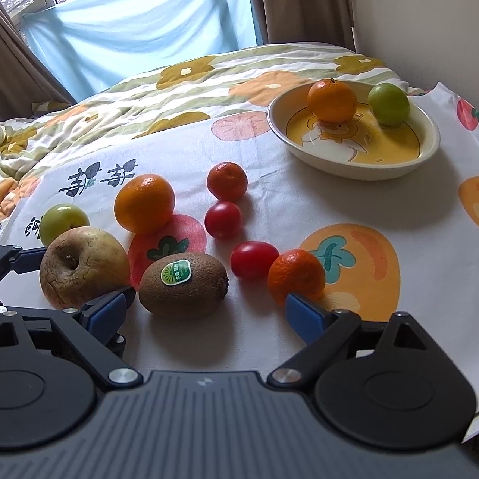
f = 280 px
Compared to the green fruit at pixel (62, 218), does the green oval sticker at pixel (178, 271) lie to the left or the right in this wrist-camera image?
Right.
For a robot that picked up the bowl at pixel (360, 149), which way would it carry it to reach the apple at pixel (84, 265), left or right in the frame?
Left.
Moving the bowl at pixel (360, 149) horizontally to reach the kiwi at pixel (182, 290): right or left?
Left.
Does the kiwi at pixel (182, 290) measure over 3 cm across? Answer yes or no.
Yes.
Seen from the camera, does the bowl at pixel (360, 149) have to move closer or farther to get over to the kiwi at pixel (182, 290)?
Closer.
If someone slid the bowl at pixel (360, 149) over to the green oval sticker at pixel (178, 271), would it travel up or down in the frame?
Down.
